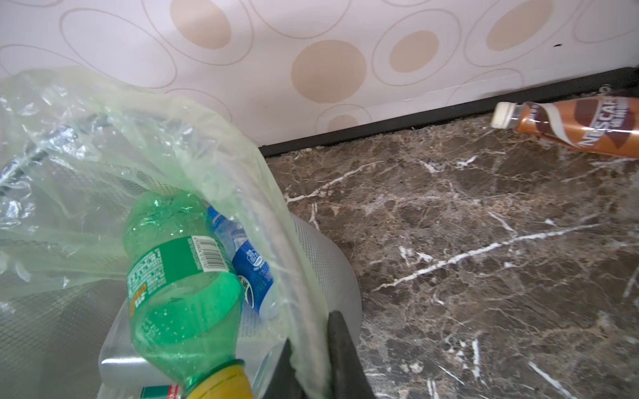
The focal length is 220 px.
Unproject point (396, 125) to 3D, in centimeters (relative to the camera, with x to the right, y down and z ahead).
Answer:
(13.2, -11.5, 38.2)

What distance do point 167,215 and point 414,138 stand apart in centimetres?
33.9

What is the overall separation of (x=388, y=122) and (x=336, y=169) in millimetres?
119

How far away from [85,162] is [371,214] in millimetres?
310

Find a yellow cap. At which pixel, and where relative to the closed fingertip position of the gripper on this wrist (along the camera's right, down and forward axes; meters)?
[223, 385], offset (-0.044, 0.033, 0.011)

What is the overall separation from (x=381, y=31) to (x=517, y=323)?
1.183 ft

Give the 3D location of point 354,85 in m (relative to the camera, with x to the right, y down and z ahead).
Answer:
(0.052, -0.155, 0.330)

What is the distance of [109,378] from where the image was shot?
0.159m

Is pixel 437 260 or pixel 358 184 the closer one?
pixel 437 260

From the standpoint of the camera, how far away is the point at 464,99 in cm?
35.8

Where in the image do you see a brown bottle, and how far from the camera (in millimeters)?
(581, 127), 255 millimeters

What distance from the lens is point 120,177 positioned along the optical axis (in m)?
0.149

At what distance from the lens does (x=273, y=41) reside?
10.24 inches

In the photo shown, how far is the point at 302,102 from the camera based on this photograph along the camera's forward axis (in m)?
0.360

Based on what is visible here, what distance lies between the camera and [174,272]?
12.7cm

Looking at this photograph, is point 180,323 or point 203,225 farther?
point 203,225

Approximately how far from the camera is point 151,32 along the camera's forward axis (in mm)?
243

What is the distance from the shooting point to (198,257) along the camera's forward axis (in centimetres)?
13.6

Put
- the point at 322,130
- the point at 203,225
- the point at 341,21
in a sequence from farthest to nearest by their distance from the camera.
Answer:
1. the point at 322,130
2. the point at 341,21
3. the point at 203,225
